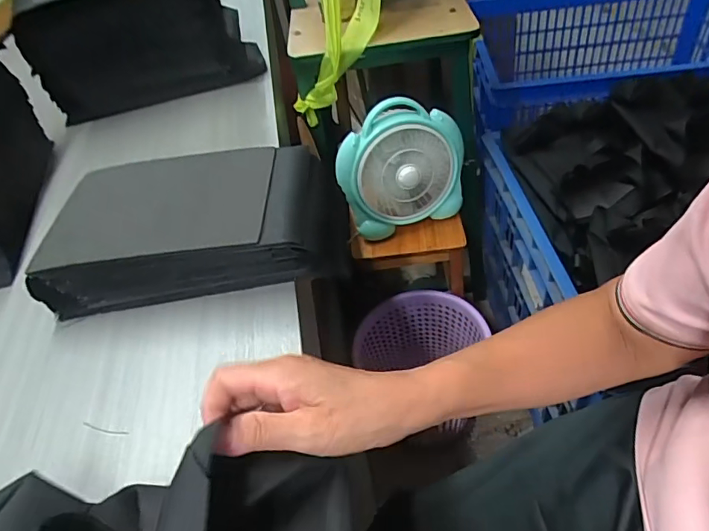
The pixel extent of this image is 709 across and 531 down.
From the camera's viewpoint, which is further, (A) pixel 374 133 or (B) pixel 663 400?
(A) pixel 374 133

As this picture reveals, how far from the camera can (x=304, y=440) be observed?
28.8 centimetres

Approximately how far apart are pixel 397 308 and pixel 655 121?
0.594 metres

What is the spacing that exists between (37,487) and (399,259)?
2.246 ft

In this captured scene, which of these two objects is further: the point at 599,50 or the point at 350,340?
the point at 599,50

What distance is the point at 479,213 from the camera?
1.294m

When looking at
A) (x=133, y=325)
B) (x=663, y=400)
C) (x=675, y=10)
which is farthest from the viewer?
(x=675, y=10)

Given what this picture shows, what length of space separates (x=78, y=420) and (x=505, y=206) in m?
0.830

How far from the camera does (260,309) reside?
0.486 m

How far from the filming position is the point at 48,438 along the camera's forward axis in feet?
1.393

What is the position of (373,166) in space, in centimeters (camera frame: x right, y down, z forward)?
(3.7, -18.0, 88.4)

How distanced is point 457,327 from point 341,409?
0.776 meters

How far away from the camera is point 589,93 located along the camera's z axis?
1168 millimetres

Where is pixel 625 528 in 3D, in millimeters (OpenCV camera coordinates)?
(223, 216, 382)

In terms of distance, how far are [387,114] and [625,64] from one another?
1.301m

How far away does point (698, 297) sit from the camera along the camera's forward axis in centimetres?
29.1

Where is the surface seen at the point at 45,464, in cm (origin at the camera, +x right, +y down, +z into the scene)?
(-24.1, 15.7, 40.7)

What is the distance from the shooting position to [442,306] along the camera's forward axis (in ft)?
3.380

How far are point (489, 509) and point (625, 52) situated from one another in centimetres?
172.0

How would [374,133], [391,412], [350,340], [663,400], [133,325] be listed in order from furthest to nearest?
[350,340] > [374,133] > [133,325] > [663,400] > [391,412]

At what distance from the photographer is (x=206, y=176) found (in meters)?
0.520

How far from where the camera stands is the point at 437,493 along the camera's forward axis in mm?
532

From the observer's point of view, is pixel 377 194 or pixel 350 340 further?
pixel 350 340
